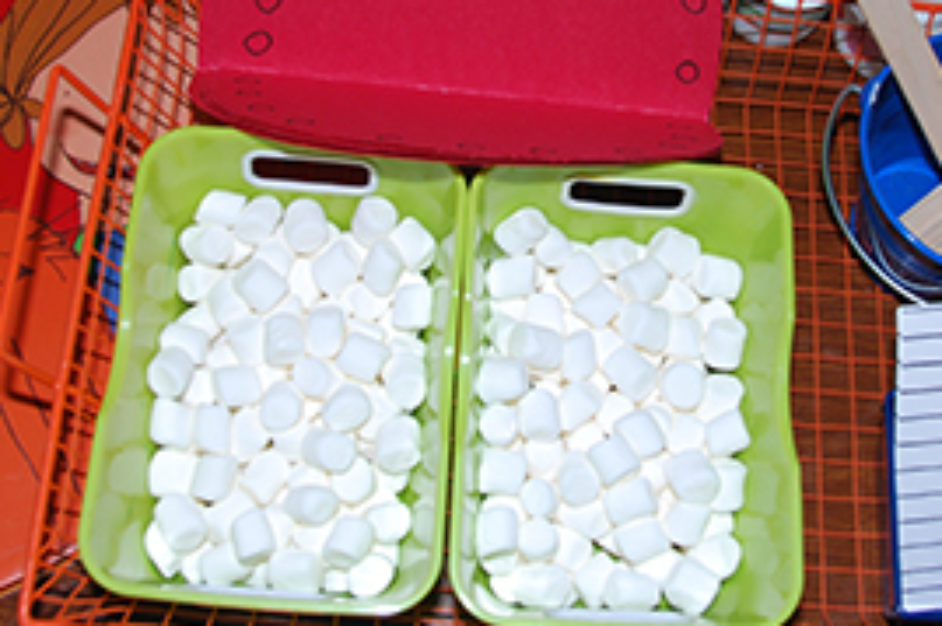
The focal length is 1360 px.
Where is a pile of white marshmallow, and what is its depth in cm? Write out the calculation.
Location: (292, 396)
Edge pixels: (264, 589), (316, 201)
Size in pixels = sqrt((316 - 264)^2 + (589 - 201)^2) = 391 px
Physical size ≈ 13.0 cm
Depth = focal length * physical size / size in pixels = 1360 * 13.0 / 391 = 45.2 cm
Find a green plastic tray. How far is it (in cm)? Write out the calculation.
Location: (159, 306)
Edge pixels: (204, 603), (299, 148)
Size in pixels = sqrt((299 - 204)^2 + (603 - 148)^2) = 465 px
Physical size ≈ 15.3 cm
Depth = focal length * physical size / size in pixels = 1360 * 15.3 / 465 = 44.7 cm
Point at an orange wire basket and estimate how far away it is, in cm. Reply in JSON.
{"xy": [824, 410], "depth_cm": 48.4}
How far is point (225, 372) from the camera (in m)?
0.450
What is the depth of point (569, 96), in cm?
42.8
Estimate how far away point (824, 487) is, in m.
0.472
